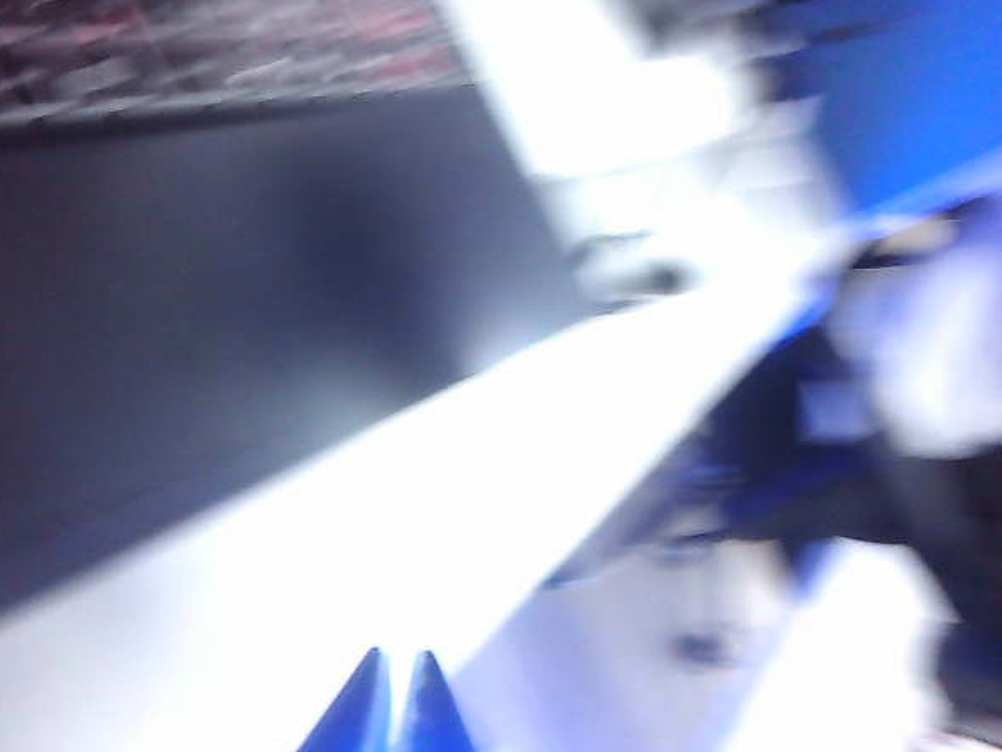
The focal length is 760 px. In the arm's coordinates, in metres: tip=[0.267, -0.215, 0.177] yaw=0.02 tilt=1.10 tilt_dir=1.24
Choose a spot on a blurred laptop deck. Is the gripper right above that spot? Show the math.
Blurred laptop deck: pixel (176, 313)
Going straight down, the gripper lands at: (186, 692)
Gap right in the picture ≈ -0.024 m
Gap up in the picture ≈ 0.073 m
Picture right, in the arm's axes = (cos(yaw), sin(yaw)) = (cos(0.02), sin(0.02)) = (1.000, 0.020)
Picture up, in the arm's axes = (-sin(yaw), cos(yaw)) = (-0.020, 1.000)
Move = gap right × picture right + gap up × picture up = -0.024 × (1.000, 0.020) + 0.073 × (-0.020, 1.000) = (-0.025, 0.073) m
Target = tip + move = (0.267, -0.215) + (-0.025, 0.073) = (0.242, -0.142) m
Length of the move = √((-0.025)² + 0.073²) = 0.077 m
Lined up (within 0.02 m)? 0.077 ≥ 0.02, so no
